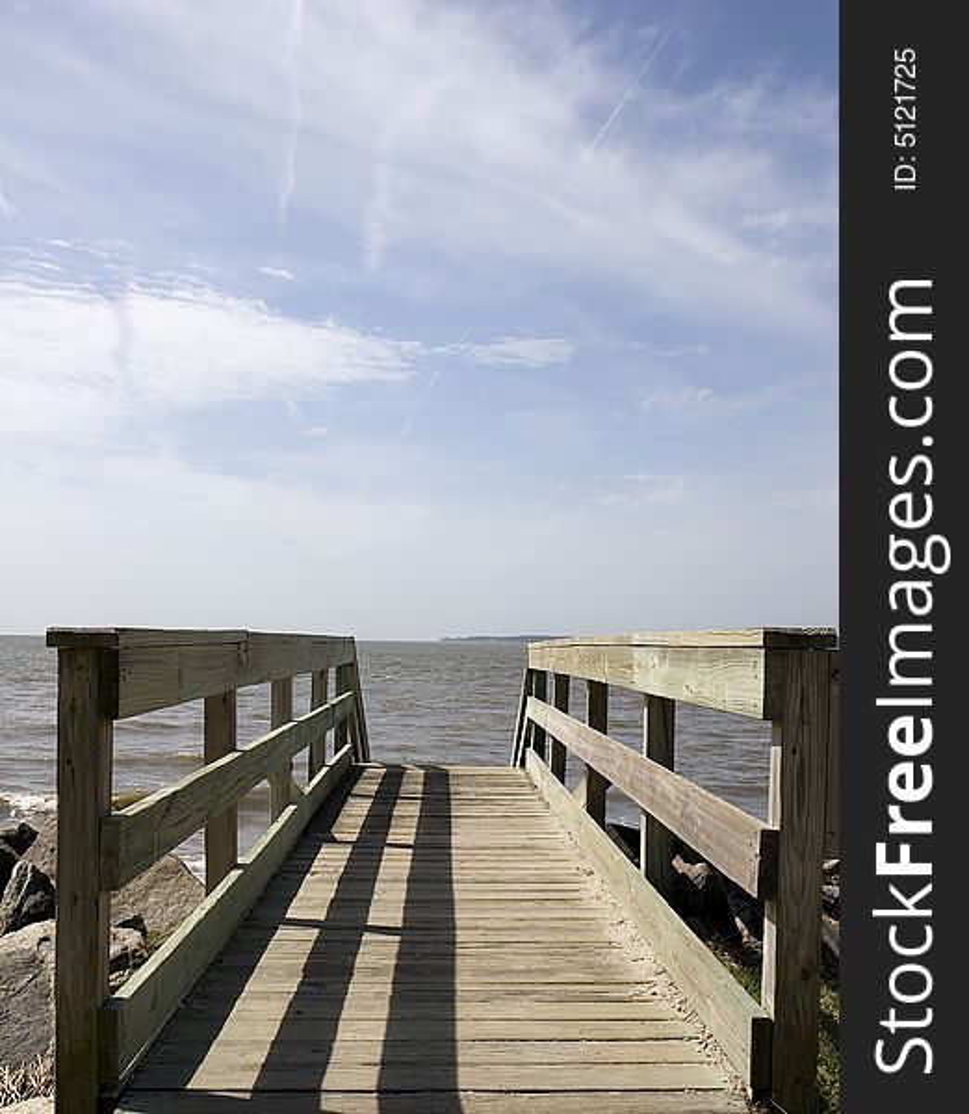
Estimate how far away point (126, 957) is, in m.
5.504
